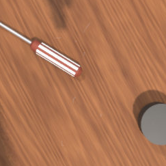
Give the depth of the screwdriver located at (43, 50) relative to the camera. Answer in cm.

Depth: 32.0cm.

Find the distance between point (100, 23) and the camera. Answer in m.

0.330m.

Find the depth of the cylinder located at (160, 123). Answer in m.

It's 0.300m away.

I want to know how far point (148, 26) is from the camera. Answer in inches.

Roughly 12.9in.

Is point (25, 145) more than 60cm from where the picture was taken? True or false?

False.

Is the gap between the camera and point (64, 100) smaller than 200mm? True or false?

False.

